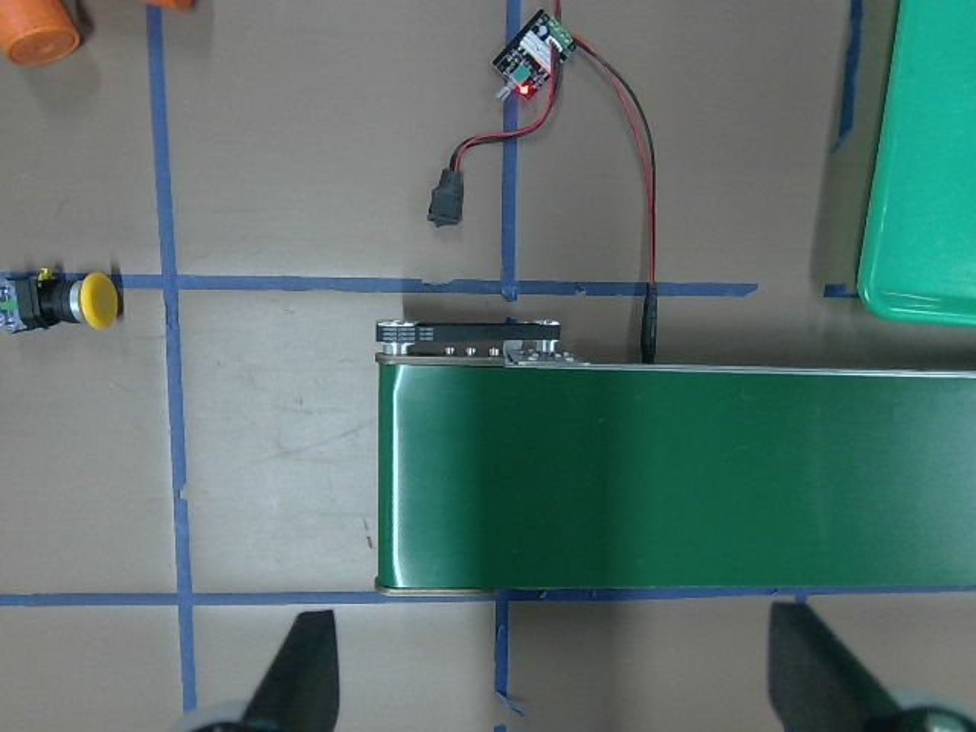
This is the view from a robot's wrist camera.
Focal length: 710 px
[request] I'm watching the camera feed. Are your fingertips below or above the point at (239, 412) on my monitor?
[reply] below
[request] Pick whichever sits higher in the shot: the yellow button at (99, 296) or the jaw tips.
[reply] the yellow button at (99, 296)
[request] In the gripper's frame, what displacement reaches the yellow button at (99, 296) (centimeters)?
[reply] left by 27.7 cm, up by 7.0 cm and forward by 32.0 cm
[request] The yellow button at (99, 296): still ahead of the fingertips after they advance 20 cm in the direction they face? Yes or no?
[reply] yes
